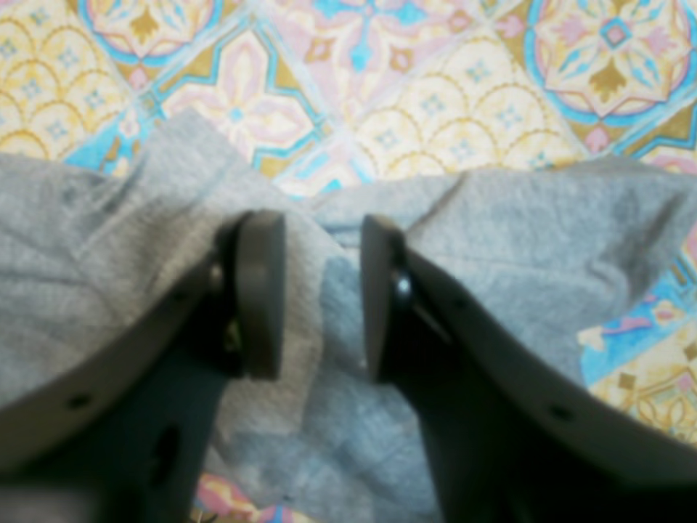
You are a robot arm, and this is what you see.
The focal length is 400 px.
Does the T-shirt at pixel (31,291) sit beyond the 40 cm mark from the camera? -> no
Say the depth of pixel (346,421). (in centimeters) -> roughly 18.7 cm
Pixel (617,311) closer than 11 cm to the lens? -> no
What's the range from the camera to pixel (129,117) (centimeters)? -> roughly 21.0 cm
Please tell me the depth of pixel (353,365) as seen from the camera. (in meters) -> roughly 0.185 m
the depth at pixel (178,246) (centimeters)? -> roughly 18.8 cm
